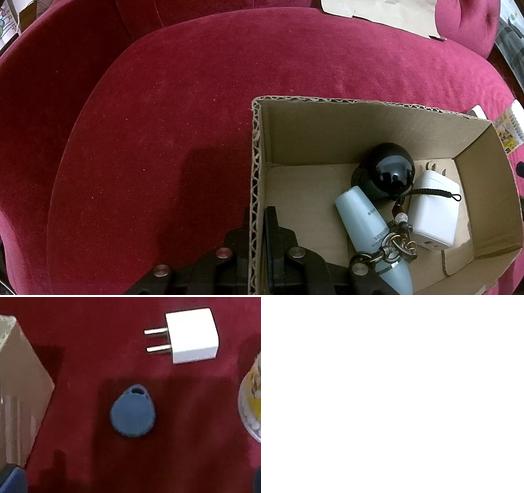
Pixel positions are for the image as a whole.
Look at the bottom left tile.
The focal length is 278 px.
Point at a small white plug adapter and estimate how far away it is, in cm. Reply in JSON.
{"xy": [190, 335], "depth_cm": 16.5}
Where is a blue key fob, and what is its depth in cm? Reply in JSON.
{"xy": [133, 410], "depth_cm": 16.8}
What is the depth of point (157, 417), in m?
0.169
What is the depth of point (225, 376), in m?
0.178
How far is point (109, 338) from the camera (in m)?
0.195
